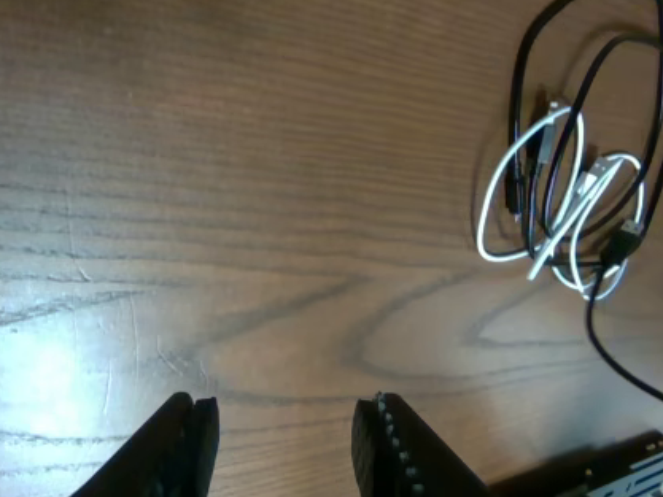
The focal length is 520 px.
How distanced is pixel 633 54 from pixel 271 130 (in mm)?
248

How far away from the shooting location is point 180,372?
0.760 ft

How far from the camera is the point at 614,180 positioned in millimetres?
367

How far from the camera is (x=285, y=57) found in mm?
206

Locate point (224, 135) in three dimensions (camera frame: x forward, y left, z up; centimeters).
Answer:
(20.4, 4.3, 4.5)

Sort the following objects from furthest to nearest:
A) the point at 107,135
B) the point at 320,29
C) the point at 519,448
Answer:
the point at 519,448 > the point at 320,29 > the point at 107,135

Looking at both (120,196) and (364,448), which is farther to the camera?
(120,196)

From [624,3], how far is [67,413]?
0.362 meters

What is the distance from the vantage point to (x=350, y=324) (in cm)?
27.9

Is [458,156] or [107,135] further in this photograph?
[458,156]

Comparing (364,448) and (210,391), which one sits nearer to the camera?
(364,448)

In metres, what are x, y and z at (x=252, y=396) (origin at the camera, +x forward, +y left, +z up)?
(0.260, 0.041, -0.075)

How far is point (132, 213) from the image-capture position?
19.4 cm

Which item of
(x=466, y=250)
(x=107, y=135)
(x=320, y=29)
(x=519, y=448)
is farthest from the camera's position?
(x=519, y=448)

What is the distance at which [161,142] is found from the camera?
0.190 m

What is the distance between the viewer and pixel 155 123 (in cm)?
18.7

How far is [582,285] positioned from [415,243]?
177mm

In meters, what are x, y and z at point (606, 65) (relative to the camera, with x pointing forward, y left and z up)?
(0.318, -0.163, 0.109)

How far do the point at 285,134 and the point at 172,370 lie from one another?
0.117m

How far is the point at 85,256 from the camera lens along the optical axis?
0.190m

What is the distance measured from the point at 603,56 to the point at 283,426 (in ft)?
0.915

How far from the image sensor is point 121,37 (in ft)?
0.559

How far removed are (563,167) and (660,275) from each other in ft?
0.645
